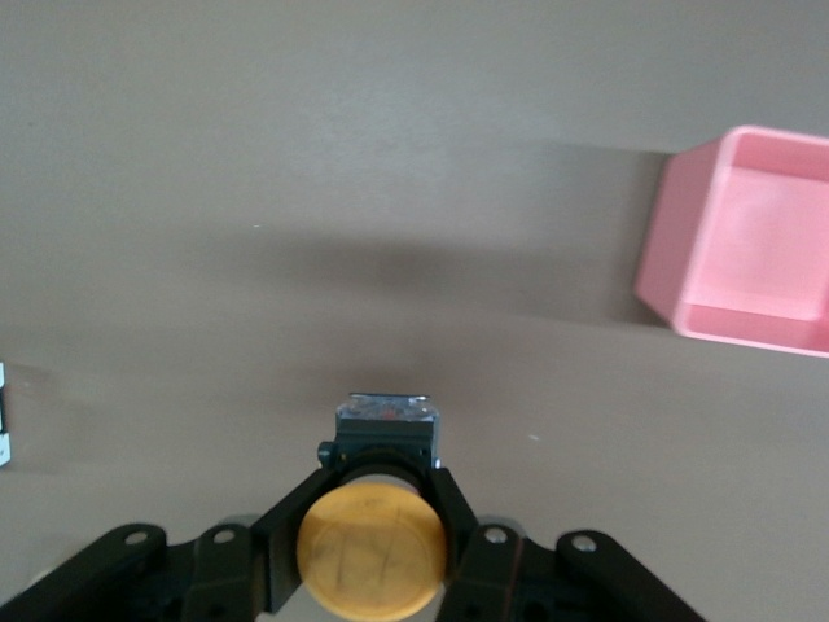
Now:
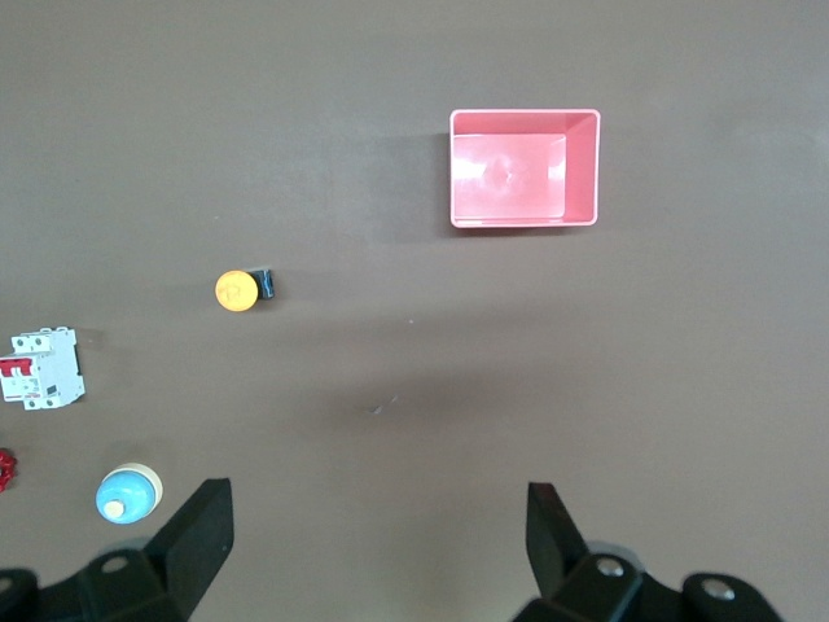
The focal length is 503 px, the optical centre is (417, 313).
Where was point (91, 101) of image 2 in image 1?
out of view
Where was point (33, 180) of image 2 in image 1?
out of view
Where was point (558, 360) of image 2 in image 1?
[740, 529]
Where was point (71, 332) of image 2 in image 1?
[1, 367]
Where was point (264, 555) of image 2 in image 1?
out of view
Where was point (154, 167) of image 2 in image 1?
[166, 125]
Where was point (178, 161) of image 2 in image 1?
[207, 121]
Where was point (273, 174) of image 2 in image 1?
[365, 170]
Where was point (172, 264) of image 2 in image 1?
[174, 290]
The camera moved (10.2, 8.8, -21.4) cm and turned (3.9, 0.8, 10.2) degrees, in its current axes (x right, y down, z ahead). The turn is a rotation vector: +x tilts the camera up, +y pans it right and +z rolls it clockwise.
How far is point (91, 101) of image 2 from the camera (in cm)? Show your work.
Same point in image 1: out of view, so can't triangulate
Estimated depth ≈ 50.7 cm
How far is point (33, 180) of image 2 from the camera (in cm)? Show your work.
Same point in image 1: out of view, so can't triangulate
Estimated depth ≈ 51.5 cm
